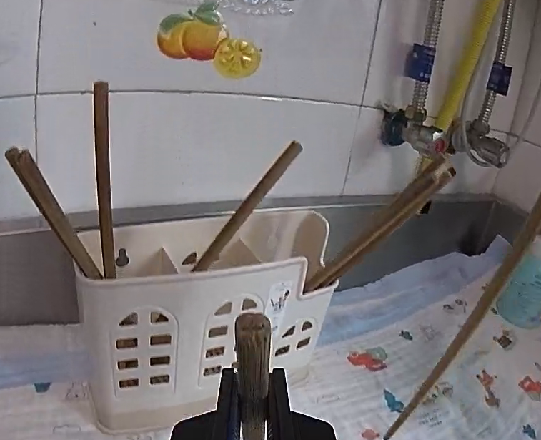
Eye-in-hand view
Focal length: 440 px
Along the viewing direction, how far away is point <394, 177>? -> around 545 millimetres
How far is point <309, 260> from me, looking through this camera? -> around 363 millimetres
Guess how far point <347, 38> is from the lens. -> around 428 millimetres
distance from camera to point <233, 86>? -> around 394 millimetres
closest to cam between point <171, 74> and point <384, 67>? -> point <171, 74>
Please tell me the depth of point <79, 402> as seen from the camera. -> around 307 millimetres
